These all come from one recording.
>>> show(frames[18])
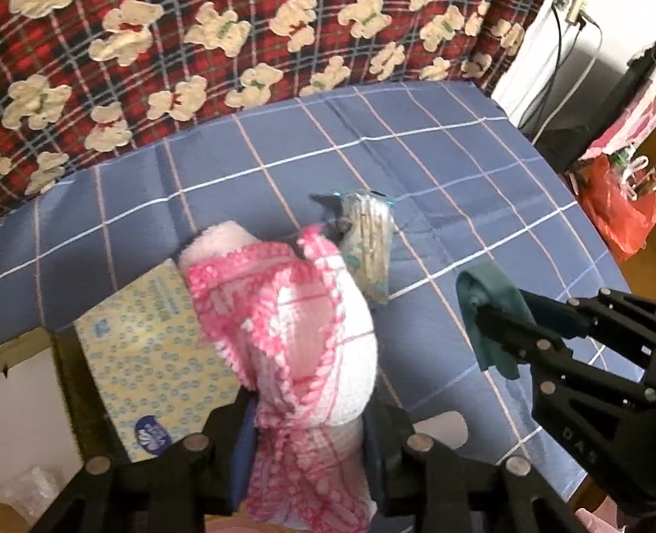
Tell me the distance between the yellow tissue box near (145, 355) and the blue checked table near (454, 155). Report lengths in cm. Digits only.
42
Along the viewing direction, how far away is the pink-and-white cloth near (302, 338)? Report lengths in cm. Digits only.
8
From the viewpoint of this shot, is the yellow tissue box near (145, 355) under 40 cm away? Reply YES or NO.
YES.
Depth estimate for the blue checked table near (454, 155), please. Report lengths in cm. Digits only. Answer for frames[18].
40
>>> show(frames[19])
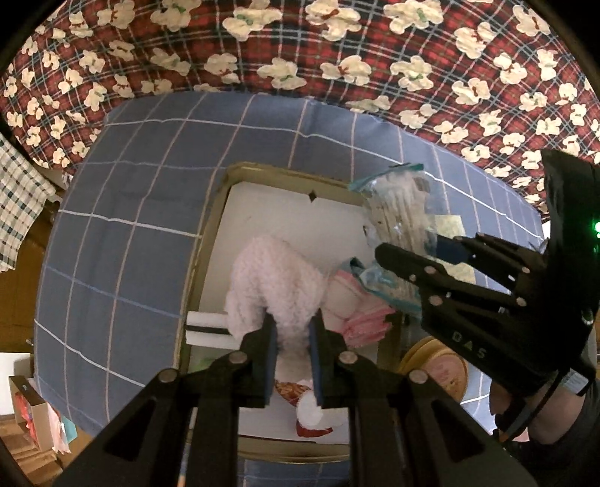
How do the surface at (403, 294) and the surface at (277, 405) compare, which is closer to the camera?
surface at (403, 294)
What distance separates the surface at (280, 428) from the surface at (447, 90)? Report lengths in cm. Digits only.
51
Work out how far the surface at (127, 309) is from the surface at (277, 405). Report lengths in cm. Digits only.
19
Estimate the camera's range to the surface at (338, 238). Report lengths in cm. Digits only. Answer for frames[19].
25
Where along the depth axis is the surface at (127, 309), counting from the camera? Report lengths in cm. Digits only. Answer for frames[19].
20
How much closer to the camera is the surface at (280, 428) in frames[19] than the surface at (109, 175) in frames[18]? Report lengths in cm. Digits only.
12
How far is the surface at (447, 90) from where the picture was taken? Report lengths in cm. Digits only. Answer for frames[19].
23
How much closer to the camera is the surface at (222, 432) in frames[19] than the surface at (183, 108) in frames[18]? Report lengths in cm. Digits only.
30
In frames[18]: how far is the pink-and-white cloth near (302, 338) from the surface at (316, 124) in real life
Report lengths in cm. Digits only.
36
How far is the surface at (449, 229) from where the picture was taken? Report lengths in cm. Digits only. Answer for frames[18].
34
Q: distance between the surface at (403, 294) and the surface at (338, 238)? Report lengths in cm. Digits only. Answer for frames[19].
11
